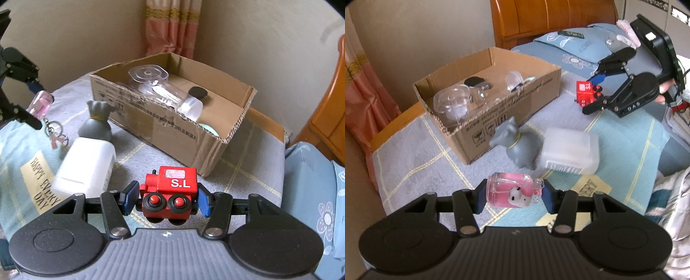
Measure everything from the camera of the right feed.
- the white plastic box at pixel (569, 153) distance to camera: 22 centimetres
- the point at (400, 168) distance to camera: 25 centimetres
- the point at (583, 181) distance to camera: 23 centimetres
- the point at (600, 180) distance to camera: 22 centimetres
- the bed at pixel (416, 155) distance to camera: 27 centimetres
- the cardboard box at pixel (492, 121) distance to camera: 24 centimetres
